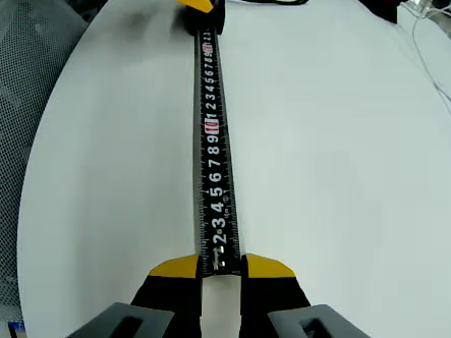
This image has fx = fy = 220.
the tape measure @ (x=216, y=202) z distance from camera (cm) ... 13.0
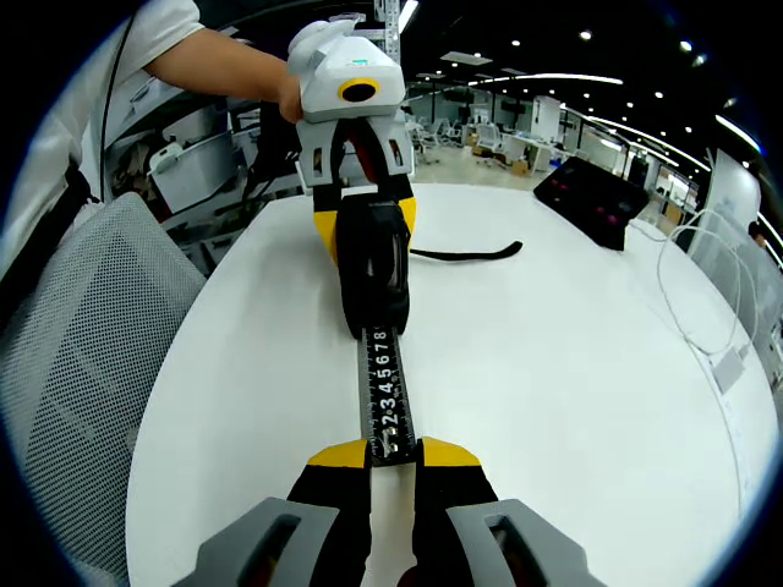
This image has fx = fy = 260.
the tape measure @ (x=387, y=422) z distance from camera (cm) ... 12.3
